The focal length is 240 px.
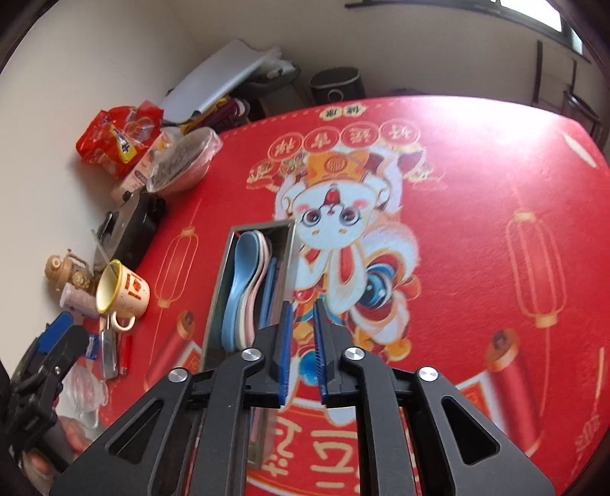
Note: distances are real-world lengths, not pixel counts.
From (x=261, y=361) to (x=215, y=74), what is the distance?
1056 millimetres

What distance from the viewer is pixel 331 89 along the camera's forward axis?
79.8cm

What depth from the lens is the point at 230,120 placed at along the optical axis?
68.7 cm

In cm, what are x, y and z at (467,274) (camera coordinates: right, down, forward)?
(18.5, 2.3, 21.3)

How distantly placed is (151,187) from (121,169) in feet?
0.691

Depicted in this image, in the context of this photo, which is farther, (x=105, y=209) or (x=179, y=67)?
(x=179, y=67)

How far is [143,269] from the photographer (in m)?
0.419

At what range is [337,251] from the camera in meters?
0.285

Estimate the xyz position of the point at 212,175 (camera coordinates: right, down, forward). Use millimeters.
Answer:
(-193, -170, 471)

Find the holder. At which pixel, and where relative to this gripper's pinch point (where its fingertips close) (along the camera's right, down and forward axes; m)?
(219, 298), offset (-0.099, 0.017, 0.139)

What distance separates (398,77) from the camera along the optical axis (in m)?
0.841

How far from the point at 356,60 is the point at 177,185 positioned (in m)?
1.005

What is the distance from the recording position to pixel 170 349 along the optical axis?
305mm

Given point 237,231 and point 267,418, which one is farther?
point 237,231

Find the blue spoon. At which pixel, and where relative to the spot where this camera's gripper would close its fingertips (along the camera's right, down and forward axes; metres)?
(240, 275), offset (-0.074, -0.010, 0.149)

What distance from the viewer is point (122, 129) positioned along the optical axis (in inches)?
18.54

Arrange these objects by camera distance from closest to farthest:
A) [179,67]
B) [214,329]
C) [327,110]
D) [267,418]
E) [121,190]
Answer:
[267,418], [214,329], [327,110], [121,190], [179,67]

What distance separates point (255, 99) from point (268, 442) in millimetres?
1066

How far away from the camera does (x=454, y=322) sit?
0.198 meters
